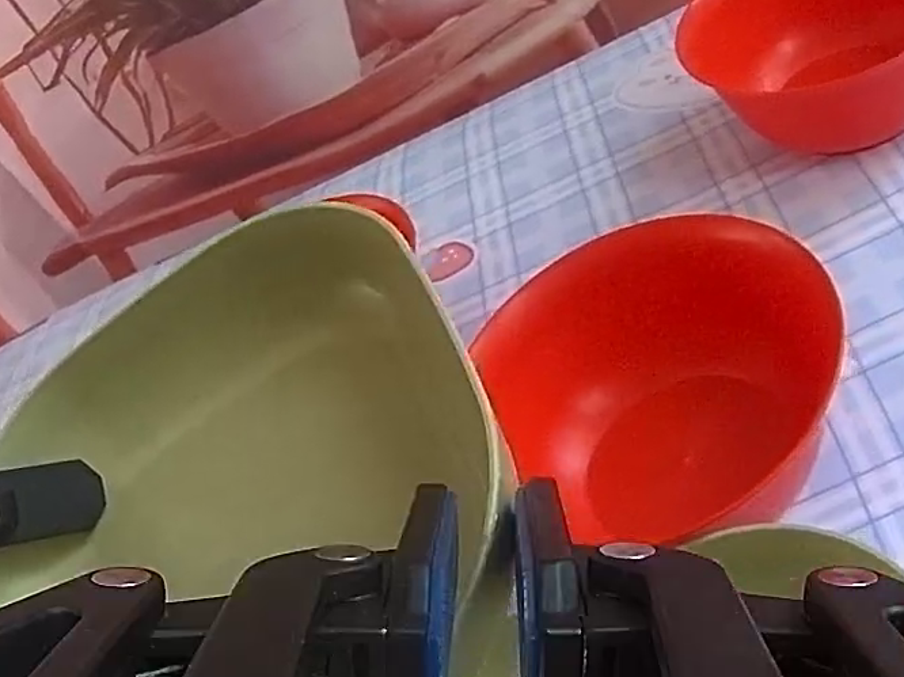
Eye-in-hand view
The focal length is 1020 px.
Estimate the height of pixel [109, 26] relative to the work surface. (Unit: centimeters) Approximately 10.0 cm
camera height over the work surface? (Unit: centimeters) Approximately 24.1 cm
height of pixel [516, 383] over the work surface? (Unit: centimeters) Approximately 3.4 cm
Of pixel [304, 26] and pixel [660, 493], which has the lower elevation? Pixel [660, 493]
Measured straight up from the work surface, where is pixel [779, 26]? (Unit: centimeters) Approximately 2.3 cm
